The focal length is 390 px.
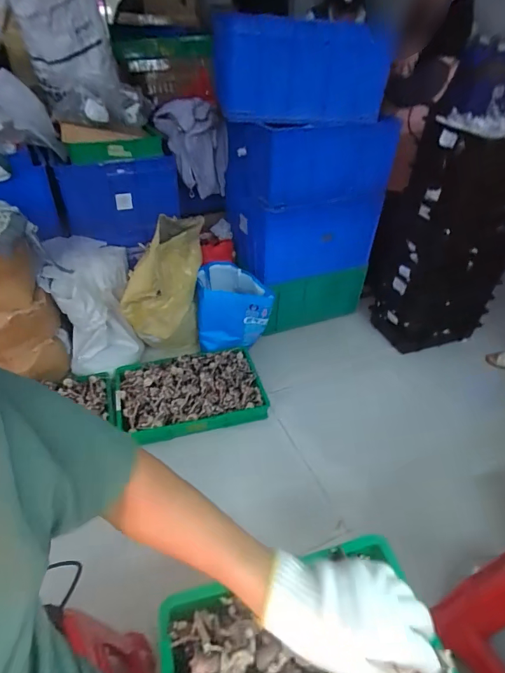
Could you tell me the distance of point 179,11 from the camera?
2.076m

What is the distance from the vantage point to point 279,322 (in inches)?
73.17

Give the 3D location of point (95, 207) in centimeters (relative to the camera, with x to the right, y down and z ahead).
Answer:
(-62.3, -51.3, 153.9)

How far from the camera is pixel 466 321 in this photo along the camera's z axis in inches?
68.92

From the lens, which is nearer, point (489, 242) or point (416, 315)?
point (489, 242)

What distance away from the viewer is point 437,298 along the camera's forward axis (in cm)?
166.0

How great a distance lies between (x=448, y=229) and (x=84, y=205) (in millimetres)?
1379

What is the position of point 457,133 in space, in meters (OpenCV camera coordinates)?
(0.703, -0.694, 1.331)

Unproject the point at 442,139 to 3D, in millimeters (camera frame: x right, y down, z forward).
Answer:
(684, -707, 1396)

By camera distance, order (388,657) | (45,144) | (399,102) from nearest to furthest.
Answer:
(388,657), (45,144), (399,102)

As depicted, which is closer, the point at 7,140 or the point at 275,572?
the point at 275,572

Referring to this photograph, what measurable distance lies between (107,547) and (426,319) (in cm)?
149.4

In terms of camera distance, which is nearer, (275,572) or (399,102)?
(275,572)

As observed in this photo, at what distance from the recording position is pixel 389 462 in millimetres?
1607

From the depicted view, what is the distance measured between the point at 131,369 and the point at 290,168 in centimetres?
100.5

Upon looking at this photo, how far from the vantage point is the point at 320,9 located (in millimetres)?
2193

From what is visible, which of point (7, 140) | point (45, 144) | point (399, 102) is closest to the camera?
point (7, 140)

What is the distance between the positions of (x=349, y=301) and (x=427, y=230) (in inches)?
18.97

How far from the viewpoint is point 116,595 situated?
1.008 metres

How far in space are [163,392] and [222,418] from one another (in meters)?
0.231

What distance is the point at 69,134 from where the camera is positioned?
1.379m

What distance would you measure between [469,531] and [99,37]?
2.205 metres

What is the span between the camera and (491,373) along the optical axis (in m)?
1.754
